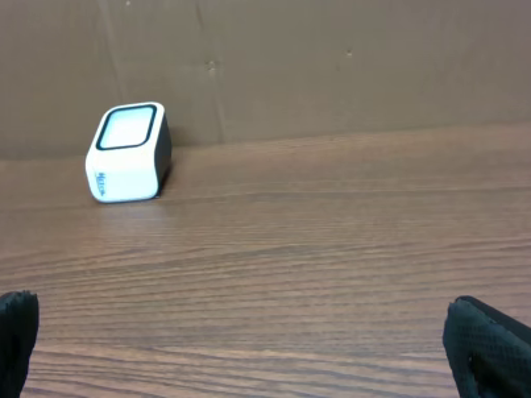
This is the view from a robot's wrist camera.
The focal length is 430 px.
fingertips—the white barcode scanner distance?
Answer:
0.436 m
